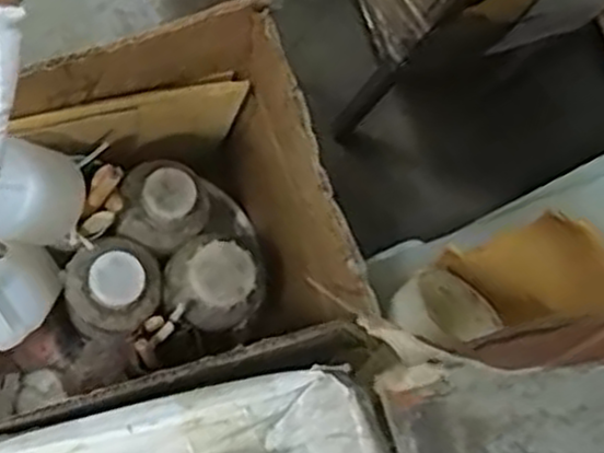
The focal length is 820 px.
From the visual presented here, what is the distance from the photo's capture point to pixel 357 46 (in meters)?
1.183

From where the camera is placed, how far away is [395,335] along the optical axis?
454 mm

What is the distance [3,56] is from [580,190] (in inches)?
19.22

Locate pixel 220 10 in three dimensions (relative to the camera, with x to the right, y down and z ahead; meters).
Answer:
(-0.072, -0.183, 0.704)

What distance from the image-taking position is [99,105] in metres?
0.754

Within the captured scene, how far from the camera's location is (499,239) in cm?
79.9

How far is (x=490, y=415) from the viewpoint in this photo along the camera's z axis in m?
0.497

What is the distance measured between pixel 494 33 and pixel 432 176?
31.4 cm

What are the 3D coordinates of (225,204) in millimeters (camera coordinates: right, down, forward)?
(-95, -27, 990)

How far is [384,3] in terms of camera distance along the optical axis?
0.953 m

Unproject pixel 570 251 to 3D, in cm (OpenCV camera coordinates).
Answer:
(19.9, 2.0, 74.1)

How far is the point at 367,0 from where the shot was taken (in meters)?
0.985

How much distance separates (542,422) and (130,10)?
874 millimetres

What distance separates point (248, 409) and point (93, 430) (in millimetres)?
97

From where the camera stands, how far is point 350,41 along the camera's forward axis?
118.9cm

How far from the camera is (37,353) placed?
0.830 m

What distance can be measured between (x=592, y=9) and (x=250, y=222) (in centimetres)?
41.8
